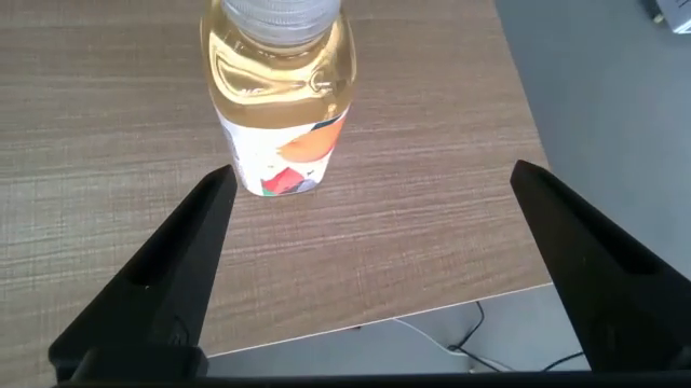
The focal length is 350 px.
Please tell me the depth of pixel <83, 243> as seen from the camera. Measure in millimeters. Answer: Around 229 mm.
What's the camera's distance to the bottle at pixel <279, 97>? Measure in millimeters. Answer: Around 128 mm.
Depth to pixel <582, 232>, please. Measure in millimeters. Answer: Close to 86 mm.
Which is at less depth: pixel <316, 321> or pixel <547, 304>? Answer: Pixel <316, 321> is closer.
Does pixel <660, 327> or pixel <190, 237> sit farther from the camera? Answer: The farther one is pixel <190, 237>.
Depth of pixel <392, 207> from the viewer? Measure in millimeters. Answer: Roughly 277 mm.
